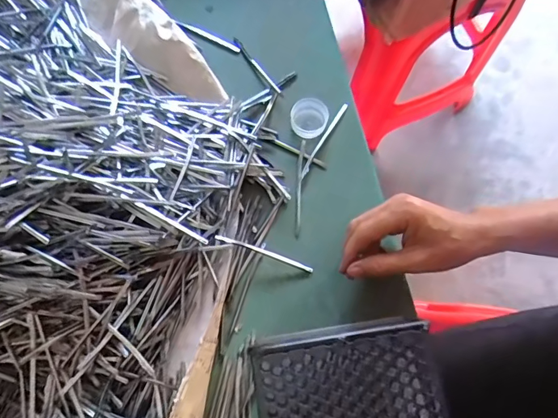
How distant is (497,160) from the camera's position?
119.0 cm

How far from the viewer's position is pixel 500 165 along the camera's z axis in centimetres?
119.1

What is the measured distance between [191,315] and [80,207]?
0.15m

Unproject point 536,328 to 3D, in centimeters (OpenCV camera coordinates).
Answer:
(28.2, 13.2, 49.5)

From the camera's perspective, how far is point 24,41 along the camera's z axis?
50.7 cm

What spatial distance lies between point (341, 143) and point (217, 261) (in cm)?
18.8

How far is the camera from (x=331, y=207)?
1.564ft

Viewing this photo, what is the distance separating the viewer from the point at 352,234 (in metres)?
0.40

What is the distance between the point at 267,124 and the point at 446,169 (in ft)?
2.62

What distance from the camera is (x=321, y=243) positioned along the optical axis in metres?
0.46

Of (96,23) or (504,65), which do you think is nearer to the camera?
(96,23)

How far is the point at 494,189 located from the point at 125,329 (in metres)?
1.07

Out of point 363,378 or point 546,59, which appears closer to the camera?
point 363,378

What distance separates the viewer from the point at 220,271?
17.42 inches

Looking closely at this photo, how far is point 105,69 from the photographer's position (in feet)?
1.55

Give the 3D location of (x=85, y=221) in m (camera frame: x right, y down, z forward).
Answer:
(-0.174, 0.011, 0.385)

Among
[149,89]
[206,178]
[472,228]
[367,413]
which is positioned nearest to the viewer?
[367,413]

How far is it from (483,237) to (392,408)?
0.16m

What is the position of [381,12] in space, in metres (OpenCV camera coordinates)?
(0.173, -0.332, 0.752)

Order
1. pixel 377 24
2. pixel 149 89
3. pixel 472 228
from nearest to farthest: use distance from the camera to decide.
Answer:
pixel 472 228, pixel 149 89, pixel 377 24

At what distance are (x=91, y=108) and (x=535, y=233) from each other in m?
0.43

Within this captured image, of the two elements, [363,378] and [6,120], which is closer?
[363,378]

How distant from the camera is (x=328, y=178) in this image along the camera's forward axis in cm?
48.3
